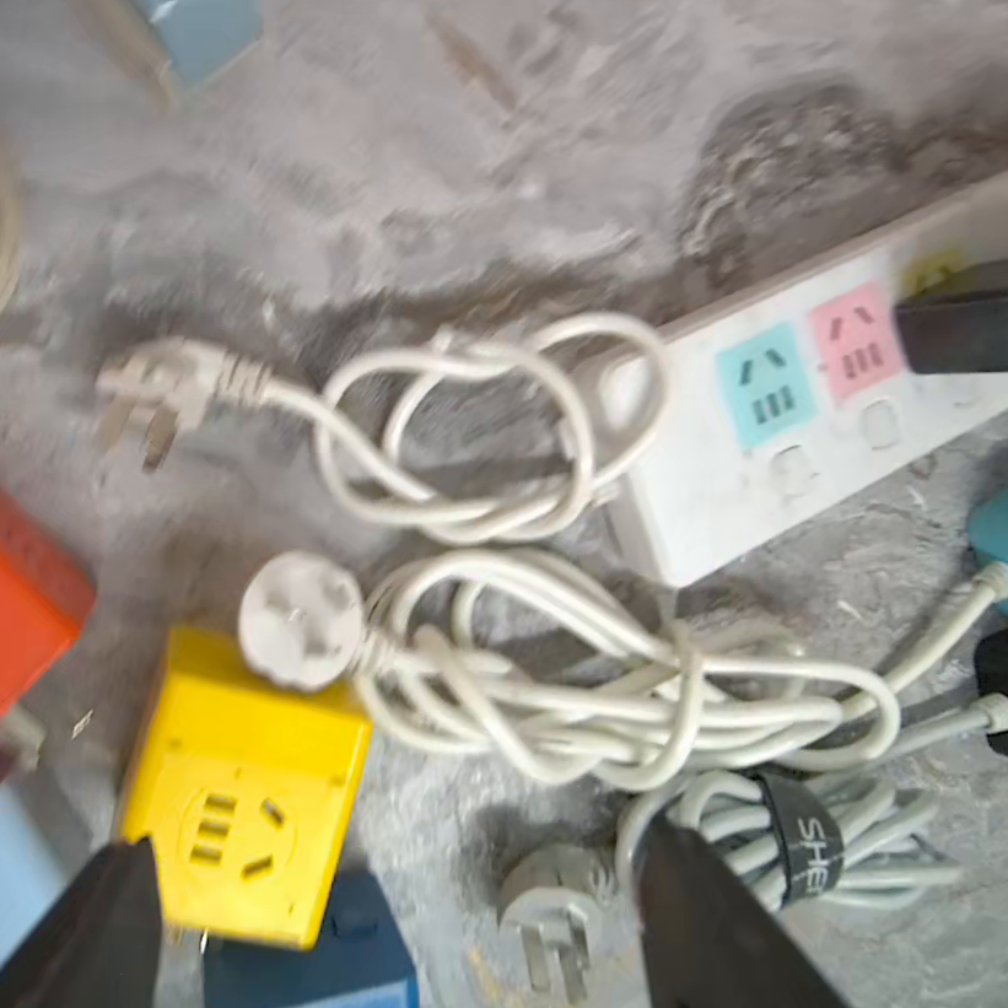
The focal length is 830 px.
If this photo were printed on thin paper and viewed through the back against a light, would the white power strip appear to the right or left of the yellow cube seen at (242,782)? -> left
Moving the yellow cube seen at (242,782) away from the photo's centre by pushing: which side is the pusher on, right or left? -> right
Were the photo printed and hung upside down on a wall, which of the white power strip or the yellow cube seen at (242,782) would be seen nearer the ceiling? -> the yellow cube
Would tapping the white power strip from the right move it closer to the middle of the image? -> yes
